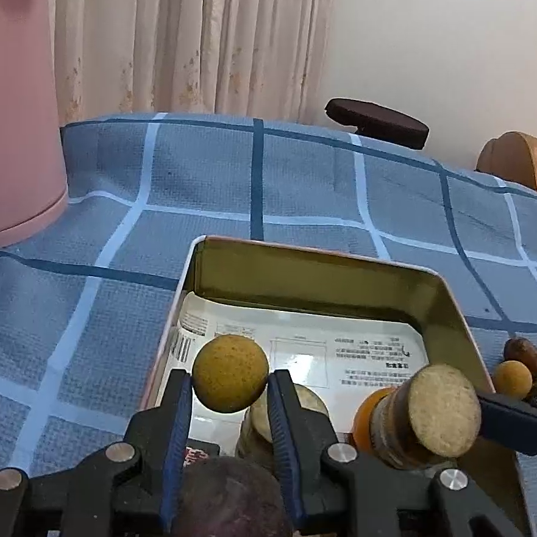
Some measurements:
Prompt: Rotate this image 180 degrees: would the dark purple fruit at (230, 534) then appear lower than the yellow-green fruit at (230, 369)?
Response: no

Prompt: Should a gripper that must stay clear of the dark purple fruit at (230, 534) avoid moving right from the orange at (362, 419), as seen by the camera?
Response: no

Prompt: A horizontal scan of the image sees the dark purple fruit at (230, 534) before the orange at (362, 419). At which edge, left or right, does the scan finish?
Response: right

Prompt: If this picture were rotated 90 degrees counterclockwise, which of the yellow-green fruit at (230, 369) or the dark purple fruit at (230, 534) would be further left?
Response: the yellow-green fruit

